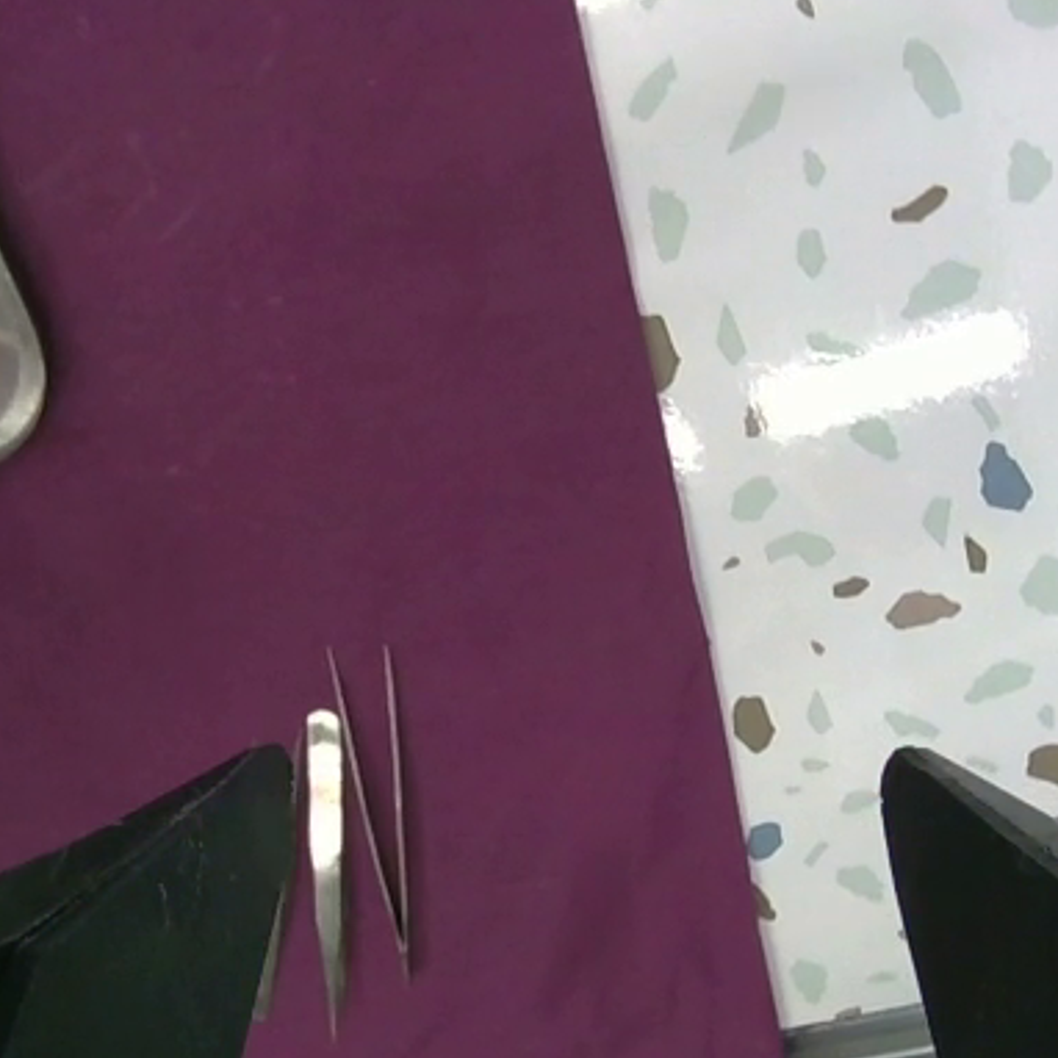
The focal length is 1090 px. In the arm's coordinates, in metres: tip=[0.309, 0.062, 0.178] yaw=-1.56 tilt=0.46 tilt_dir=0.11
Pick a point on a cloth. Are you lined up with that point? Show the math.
Cloth: at (300, 209)
Going straight down, the gripper lands at: (622, 462)
Error right in the picture ~ -0.081 m
Error up in the picture ~ 0.066 m
Picture right, in the arm's axes = (cos(yaw), sin(yaw)) = (cos(-1.56), sin(-1.56)) = (0.011, -1.000)
Picture up, in the arm's axes = (-sin(yaw), cos(yaw)) = (1.000, 0.011)
Move = error right * picture right + error up * picture up = -0.081 * (0.011, -1.000) + 0.066 * (1.000, 0.011) = (0.065, 0.082) m
New position = tip + move = (0.309, 0.062) + (0.065, 0.082) = (0.374, 0.144) m
Length of the move = sqrt(0.065**2 + 0.082**2) = 0.105 m
Lined up (within 0.02 m)? 0.105 >= 0.02, so no
